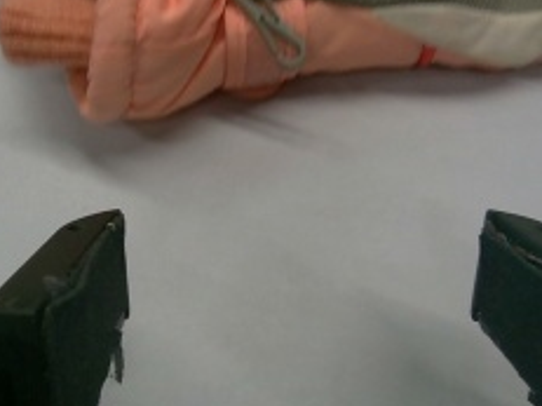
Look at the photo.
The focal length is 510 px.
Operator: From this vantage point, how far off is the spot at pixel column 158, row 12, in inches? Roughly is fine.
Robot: The depth is 5 in.
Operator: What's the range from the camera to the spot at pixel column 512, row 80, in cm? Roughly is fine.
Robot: Around 17 cm.
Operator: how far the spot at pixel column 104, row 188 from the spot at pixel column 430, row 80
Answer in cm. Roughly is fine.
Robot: I'd say 11 cm.
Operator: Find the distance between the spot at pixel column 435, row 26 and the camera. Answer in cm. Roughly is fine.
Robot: The depth is 15 cm.
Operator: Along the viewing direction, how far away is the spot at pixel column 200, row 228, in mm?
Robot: It's about 142 mm away.
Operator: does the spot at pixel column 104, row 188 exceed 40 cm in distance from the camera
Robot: No
